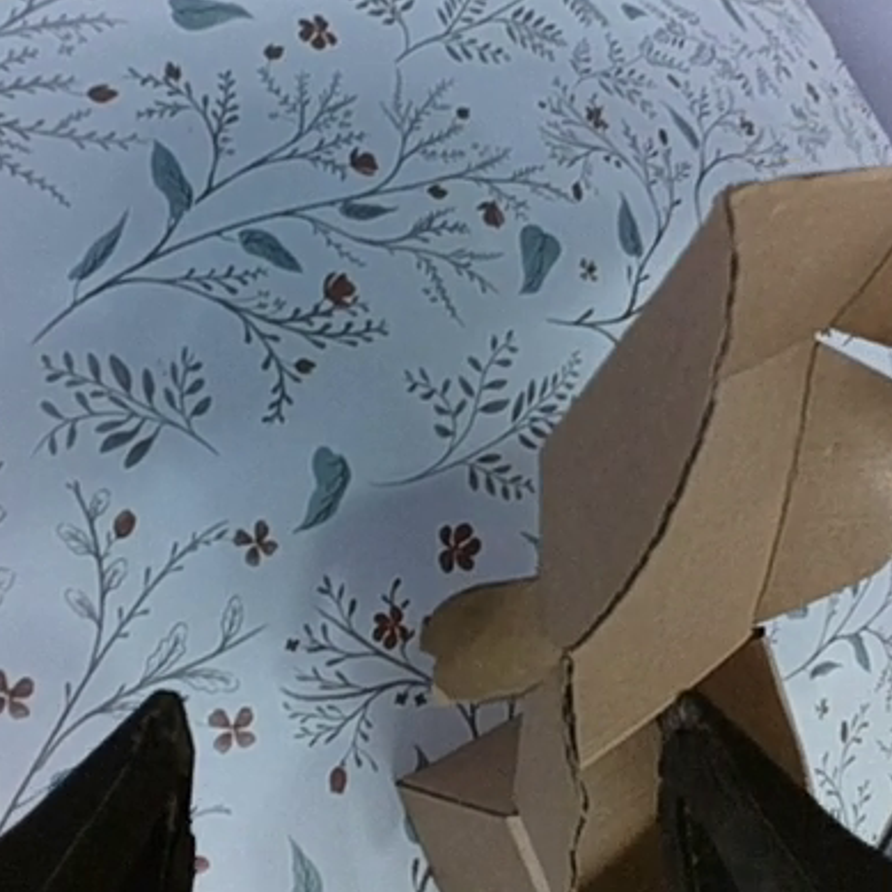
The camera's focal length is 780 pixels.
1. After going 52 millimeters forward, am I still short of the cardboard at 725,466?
Yes
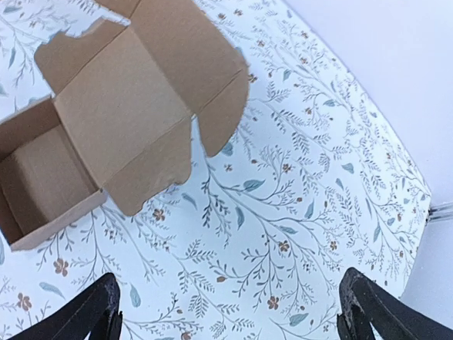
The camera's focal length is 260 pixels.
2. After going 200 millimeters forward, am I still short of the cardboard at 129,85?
No
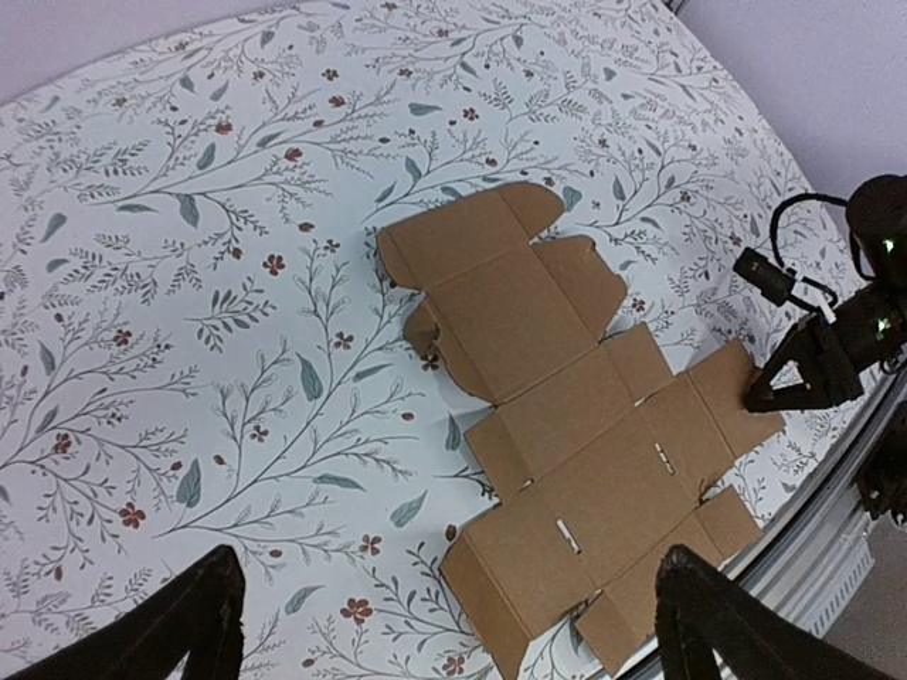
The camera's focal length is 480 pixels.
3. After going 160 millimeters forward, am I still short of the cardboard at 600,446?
Yes
